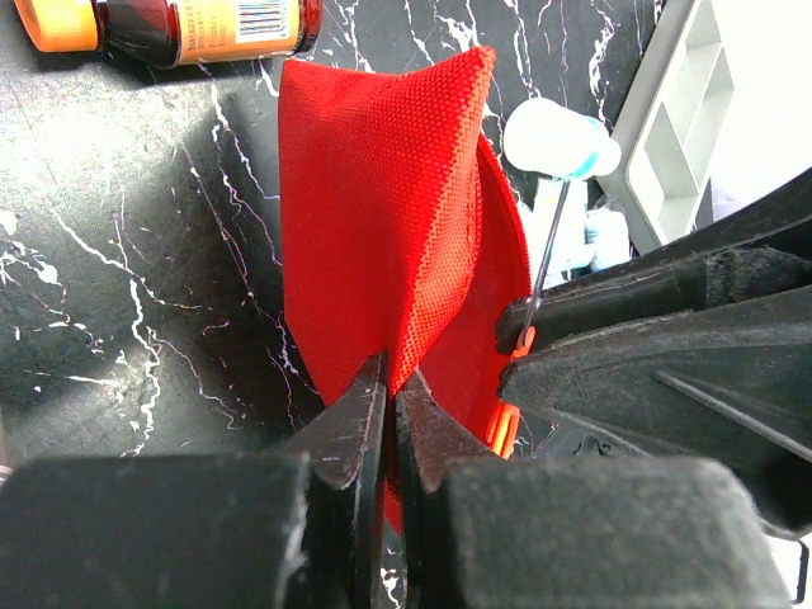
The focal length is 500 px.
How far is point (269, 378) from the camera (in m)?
0.246
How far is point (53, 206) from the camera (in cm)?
18.0
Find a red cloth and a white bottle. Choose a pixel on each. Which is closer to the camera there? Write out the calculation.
Red cloth: at (404, 248), depth ≈ 10.4 cm
White bottle: at (560, 142), depth ≈ 31.7 cm
Compare the depths: 10.4 < 31.7
Closer to the camera: red cloth
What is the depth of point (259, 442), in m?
0.247
